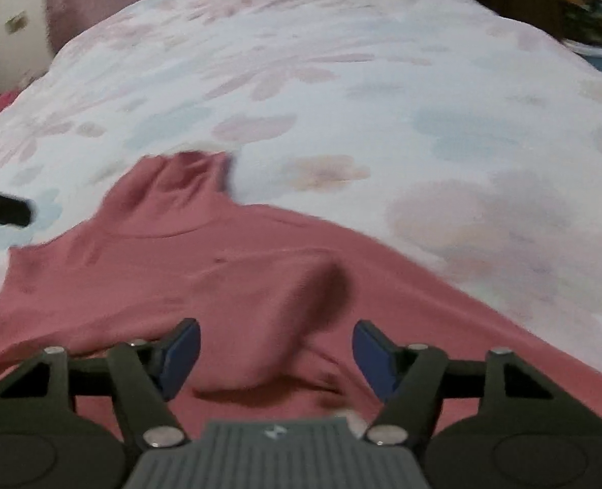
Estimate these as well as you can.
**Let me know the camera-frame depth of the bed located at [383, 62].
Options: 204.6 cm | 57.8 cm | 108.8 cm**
57.8 cm

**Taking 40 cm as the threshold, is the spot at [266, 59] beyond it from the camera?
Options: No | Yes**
Yes

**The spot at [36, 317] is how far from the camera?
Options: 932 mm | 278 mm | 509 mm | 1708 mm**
278 mm

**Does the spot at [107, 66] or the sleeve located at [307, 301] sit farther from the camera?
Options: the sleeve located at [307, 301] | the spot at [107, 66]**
the spot at [107, 66]

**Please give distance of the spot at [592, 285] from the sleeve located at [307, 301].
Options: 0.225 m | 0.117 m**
0.225 m

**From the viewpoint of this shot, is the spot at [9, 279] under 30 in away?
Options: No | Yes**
Yes

